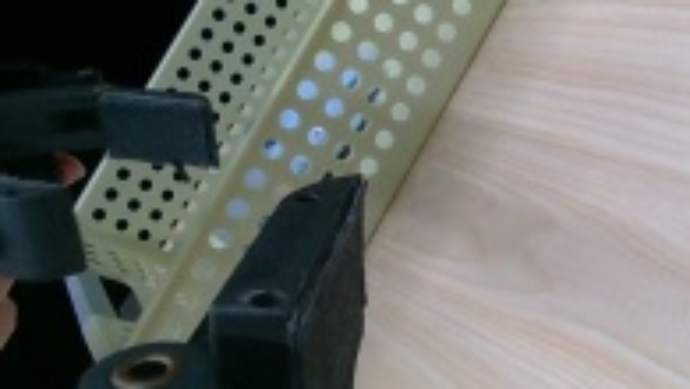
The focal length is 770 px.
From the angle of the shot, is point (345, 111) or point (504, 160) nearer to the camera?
point (504, 160)

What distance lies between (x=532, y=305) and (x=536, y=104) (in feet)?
0.312

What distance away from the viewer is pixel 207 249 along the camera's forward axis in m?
0.340

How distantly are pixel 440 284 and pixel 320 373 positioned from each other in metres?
0.247

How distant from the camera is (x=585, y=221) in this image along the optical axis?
27.0 centimetres

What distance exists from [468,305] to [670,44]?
12.7cm

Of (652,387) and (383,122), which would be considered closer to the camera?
(652,387)

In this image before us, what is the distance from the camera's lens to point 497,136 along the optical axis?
13.17 inches

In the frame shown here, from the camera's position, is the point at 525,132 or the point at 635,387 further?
the point at 525,132

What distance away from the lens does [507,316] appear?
0.281 m

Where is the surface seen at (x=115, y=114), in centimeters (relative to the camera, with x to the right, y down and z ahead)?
(-7.4, -2.7, 26.8)

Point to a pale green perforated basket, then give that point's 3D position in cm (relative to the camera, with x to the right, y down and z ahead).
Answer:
[330, 54], at (-0.5, -6.2, 34.4)

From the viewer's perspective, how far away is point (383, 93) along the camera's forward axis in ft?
1.183

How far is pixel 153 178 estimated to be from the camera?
0.521 m

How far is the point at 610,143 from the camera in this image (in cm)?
27.6

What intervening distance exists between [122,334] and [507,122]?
224 mm

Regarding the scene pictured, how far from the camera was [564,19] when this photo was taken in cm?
33.4

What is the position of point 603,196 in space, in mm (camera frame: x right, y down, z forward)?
(94, 1, 268)
